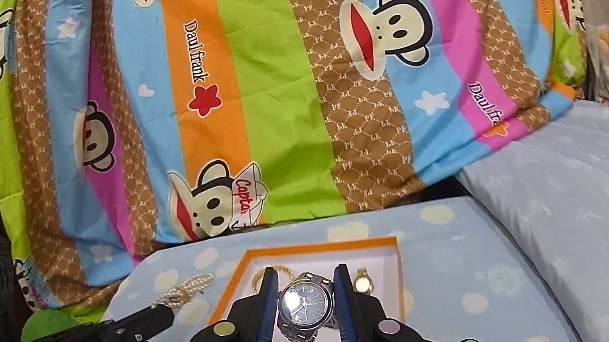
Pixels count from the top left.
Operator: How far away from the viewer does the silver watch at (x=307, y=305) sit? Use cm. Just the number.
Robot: 11.4
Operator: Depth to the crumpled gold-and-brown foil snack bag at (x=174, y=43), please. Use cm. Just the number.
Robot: Can't see any crumpled gold-and-brown foil snack bag.
